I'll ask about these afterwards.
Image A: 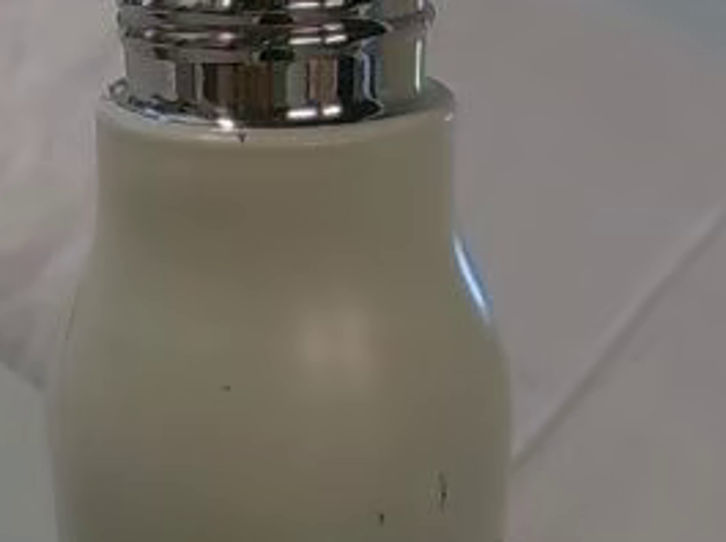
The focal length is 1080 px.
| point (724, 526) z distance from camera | 524 mm |
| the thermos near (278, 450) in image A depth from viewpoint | 132 mm |
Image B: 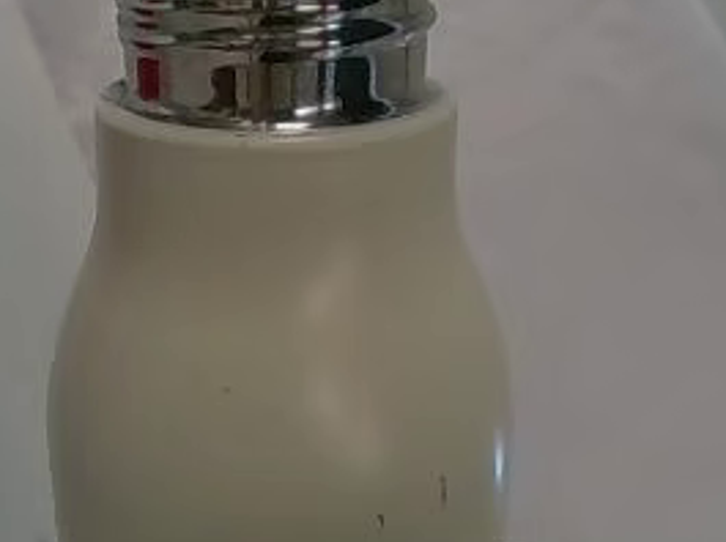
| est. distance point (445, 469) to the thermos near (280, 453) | 23 mm |
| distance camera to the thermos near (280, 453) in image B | 133 mm |
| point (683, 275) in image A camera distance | 514 mm |
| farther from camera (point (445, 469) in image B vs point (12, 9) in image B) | point (12, 9) in image B |
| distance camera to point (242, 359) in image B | 131 mm |
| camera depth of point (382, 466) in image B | 137 mm |
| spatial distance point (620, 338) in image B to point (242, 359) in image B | 431 mm |
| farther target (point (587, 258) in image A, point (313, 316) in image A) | point (587, 258) in image A |
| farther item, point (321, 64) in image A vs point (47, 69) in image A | point (47, 69) in image A |
